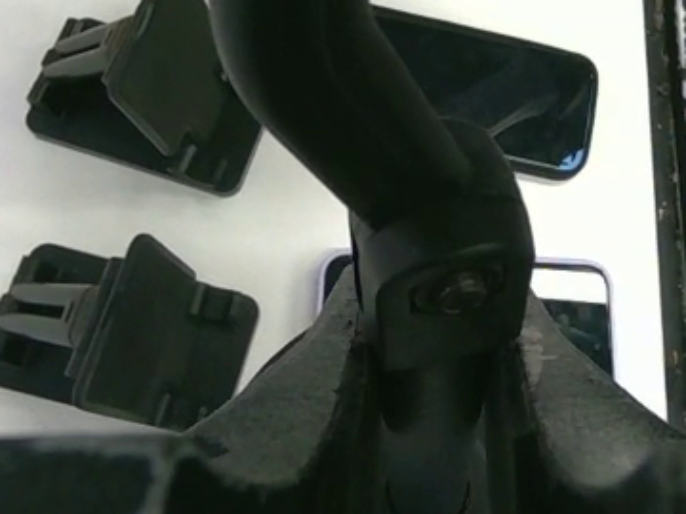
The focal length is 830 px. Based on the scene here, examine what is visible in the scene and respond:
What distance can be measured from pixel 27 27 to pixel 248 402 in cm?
42.3

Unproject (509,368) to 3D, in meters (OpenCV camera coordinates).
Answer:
(0.020, 0.013, 0.097)

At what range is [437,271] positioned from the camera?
9.5 centimetres

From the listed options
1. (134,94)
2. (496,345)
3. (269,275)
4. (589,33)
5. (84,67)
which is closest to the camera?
(496,345)

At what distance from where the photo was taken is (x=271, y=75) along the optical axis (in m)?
0.080

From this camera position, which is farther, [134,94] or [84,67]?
[84,67]

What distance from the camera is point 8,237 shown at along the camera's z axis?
43.1 centimetres

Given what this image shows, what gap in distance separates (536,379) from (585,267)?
34.9 cm

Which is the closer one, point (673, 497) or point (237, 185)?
point (673, 497)

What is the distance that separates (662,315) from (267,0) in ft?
1.292

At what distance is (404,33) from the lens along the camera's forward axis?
44.9cm

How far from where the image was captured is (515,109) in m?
0.439

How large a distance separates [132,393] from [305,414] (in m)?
0.281

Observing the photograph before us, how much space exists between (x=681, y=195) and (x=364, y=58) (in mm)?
401

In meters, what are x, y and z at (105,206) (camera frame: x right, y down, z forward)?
(-0.118, -0.027, 0.434)

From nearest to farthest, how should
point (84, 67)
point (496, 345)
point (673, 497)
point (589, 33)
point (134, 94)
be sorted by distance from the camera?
point (673, 497) < point (496, 345) < point (134, 94) < point (84, 67) < point (589, 33)

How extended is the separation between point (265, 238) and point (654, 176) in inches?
8.45

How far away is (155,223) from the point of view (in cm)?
43.2

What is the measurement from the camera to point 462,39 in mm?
448

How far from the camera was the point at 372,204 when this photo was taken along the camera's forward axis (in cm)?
9.6

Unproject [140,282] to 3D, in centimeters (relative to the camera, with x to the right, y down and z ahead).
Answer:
(-7.7, 0.9, 33.4)

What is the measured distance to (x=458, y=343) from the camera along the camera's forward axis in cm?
10.5

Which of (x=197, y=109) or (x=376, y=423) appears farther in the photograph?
(x=197, y=109)
